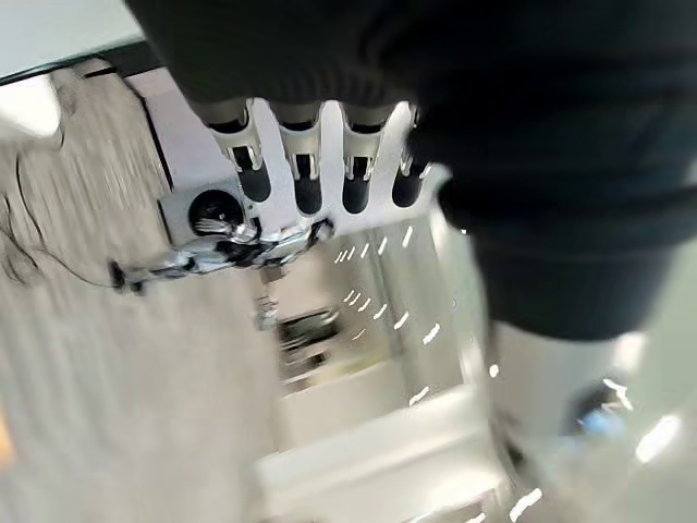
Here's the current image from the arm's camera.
the spot at <588, 259> depth from viewpoint: 3.0 inches
closer one (the spot at <126, 311>, the spot at <532, 293>): the spot at <532, 293>
the spot at <204, 85> distance to camera: 3.4 inches
nearest pick (the spot at <341, 26>, the spot at <113, 222>): the spot at <341, 26>
estimated 3D distance, the spot at <204, 85> to the spot at <113, 222>: 68.4 inches
the spot at <615, 338> distance to camera: 3.7 inches
